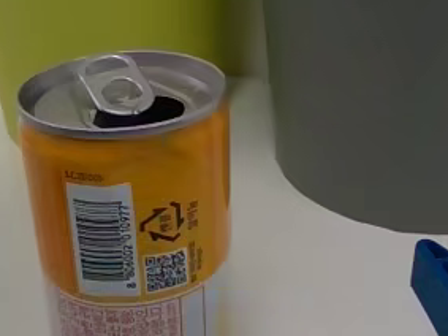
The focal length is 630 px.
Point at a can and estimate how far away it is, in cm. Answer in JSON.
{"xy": [130, 184], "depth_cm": 13.3}
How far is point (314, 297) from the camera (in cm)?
27.4
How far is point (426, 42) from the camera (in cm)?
26.9
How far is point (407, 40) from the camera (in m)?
0.271
